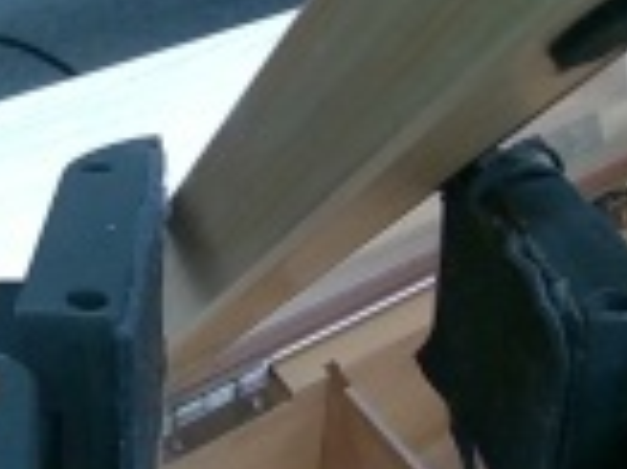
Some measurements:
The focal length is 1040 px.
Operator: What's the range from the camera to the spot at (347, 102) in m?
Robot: Somewhere near 0.079 meters.
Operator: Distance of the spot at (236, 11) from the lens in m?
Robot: Roughly 1.772 meters.
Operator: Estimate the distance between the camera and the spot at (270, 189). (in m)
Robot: Looks like 0.095 meters.
